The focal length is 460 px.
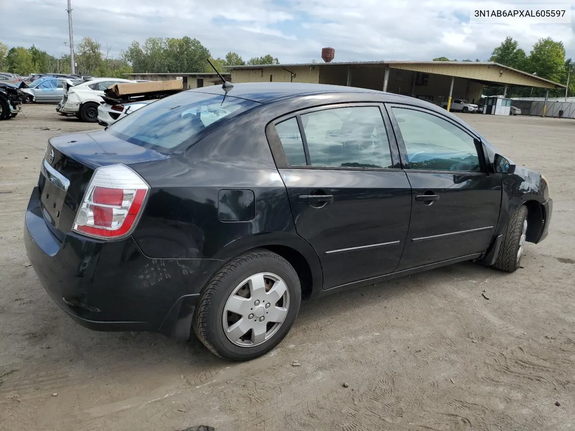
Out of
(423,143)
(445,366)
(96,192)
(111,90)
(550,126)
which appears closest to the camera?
(96,192)

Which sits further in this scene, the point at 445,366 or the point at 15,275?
the point at 15,275

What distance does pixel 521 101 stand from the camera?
6144 centimetres

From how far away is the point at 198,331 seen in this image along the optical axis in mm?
2619

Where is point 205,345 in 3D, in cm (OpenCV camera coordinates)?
(-50, 79, 278)

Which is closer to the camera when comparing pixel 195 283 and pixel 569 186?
pixel 195 283

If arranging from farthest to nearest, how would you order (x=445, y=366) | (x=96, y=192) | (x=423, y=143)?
(x=423, y=143) → (x=445, y=366) → (x=96, y=192)

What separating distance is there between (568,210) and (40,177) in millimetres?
7262

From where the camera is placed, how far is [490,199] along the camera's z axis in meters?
3.91

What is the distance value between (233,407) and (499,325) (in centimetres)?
217

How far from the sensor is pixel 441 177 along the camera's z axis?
3.53 meters

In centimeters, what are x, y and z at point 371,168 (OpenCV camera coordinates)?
(58, -33, 318)

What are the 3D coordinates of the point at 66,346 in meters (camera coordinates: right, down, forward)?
(-1.39, 0.83, 2.87)

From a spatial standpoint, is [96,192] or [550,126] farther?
[550,126]

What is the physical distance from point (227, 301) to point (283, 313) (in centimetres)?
43

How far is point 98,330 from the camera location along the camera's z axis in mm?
2416

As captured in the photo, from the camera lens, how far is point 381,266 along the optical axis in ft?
11.0

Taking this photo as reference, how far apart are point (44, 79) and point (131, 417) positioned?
28.5 meters

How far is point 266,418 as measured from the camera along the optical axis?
2367 millimetres

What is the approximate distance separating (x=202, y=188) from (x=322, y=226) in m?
0.85

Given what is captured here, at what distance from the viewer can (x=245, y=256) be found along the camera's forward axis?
2631 mm

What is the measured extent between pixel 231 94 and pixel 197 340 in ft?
5.61

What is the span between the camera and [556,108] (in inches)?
2207
